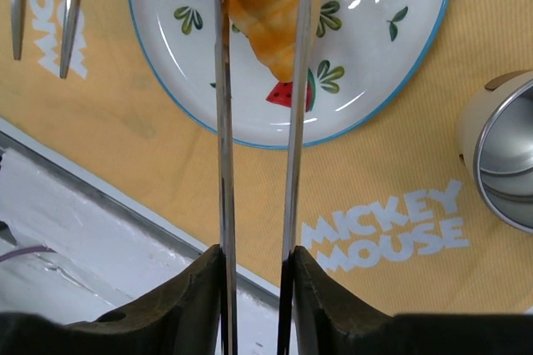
Is the plate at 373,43 rightward of where the gripper currently is? Yes or no? yes
left or right to line up w/ the cup at 485,121? Reply in plain English. Horizontally, the cup at 485,121 is offset from the gripper to the right.
how far the bread from gripper fingers
Reply in plain English. The distance separating the bread from the fingertips is 13.7 centimetres.
Along the tool's pointing axis, how far past the tip is the cup at 485,121? Reply in plain English. The remaining forward travel before the fingers are even with the cup at 485,121 is 4.8 centimetres.
Along the approach axis only, how far from the fingertips to the plate? Reply in plain English. Depth-wise, along the approach, the plate lies in front of the fingers by 13.8 centimetres.
